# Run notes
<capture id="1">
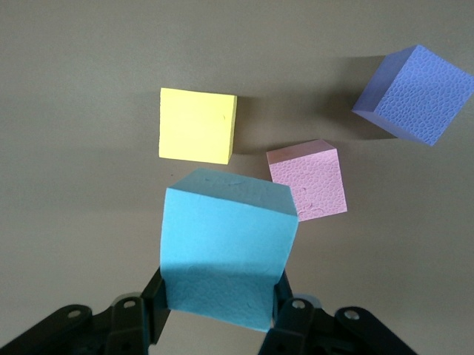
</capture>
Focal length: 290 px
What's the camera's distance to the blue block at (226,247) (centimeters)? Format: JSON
{"value_cm": 12.8}
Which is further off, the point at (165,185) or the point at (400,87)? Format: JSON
{"value": "point at (165,185)"}
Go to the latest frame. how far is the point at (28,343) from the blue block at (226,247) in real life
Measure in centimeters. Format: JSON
{"value_cm": 7.5}
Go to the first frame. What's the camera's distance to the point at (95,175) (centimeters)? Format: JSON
{"value_cm": 32.3}
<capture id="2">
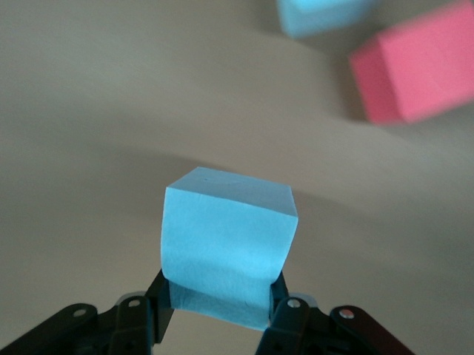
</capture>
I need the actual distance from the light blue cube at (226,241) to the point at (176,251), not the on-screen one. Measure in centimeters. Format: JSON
{"value_cm": 2.3}
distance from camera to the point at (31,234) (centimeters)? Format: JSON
{"value_cm": 29.7}
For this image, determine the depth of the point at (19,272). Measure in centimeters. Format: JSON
{"value_cm": 30.5}
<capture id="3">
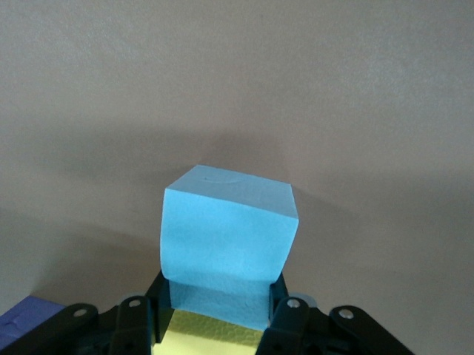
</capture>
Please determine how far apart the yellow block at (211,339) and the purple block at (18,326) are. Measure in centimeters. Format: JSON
{"value_cm": 14.9}
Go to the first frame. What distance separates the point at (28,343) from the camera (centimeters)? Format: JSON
{"value_cm": 9.1}
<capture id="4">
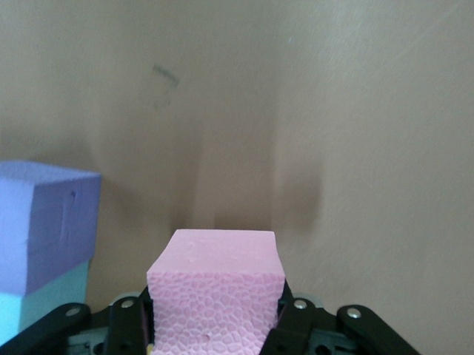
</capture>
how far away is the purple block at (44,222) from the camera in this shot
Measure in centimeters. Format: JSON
{"value_cm": 15.0}
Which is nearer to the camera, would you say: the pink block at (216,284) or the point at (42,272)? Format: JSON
{"value": "pink block at (216,284)"}
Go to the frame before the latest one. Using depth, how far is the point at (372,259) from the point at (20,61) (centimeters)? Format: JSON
{"value_cm": 25.6}
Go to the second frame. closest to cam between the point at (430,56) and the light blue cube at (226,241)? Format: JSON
{"value": "light blue cube at (226,241)"}
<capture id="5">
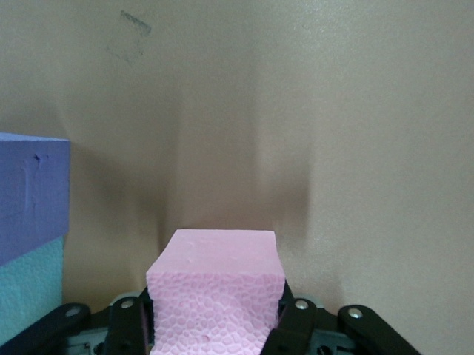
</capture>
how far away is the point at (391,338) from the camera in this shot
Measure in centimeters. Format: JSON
{"value_cm": 9.4}
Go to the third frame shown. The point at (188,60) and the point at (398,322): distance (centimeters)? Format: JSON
{"value_cm": 21.6}
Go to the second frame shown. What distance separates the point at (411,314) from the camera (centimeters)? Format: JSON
{"value_cm": 28.6}
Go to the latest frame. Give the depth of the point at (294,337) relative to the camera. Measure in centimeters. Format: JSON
{"value_cm": 8.8}
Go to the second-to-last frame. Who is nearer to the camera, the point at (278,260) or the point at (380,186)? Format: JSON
{"value": "point at (278,260)"}
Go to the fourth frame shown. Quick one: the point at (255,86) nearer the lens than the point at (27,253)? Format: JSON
{"value": false}
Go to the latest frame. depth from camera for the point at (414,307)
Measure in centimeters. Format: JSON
{"value_cm": 17.5}
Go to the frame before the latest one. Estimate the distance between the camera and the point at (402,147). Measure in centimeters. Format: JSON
{"value_cm": 17.2}
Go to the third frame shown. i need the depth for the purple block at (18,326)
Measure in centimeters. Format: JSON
{"value_cm": 19.6}
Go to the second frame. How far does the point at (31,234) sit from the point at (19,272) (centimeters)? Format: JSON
{"value_cm": 4.6}
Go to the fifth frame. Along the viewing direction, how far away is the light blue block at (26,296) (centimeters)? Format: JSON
{"value_cm": 15.6}
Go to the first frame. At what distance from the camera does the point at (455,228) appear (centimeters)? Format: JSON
{"value_cm": 32.2}
